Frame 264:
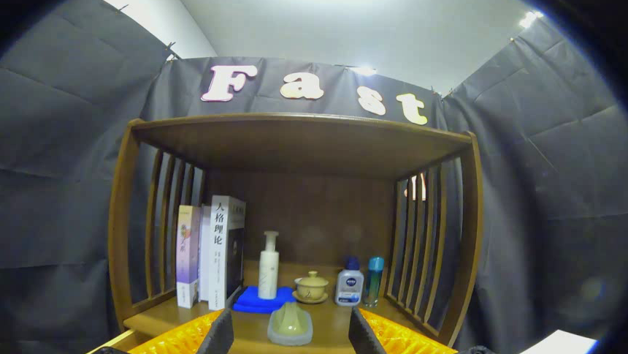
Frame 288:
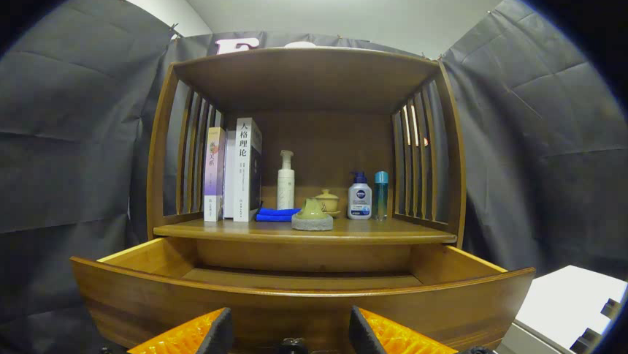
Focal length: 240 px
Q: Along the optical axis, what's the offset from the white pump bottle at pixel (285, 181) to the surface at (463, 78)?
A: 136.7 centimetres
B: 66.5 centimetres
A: B
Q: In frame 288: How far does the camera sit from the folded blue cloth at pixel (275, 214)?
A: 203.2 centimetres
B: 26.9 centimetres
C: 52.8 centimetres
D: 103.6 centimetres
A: C
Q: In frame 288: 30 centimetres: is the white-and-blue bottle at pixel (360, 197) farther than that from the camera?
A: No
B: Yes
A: B
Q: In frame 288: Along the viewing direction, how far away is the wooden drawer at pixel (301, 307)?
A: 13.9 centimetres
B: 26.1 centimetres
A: A
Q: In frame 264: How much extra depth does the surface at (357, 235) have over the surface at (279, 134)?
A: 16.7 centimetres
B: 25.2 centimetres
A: B
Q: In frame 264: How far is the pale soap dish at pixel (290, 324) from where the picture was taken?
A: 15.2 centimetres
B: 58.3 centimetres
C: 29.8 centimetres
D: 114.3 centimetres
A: C
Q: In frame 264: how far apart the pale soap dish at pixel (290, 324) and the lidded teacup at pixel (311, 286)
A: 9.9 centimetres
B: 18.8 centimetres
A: B
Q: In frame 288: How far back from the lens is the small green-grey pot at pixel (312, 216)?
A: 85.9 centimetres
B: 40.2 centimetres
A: B
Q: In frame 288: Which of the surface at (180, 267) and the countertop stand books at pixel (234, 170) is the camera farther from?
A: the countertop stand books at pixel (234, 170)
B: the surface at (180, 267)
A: A
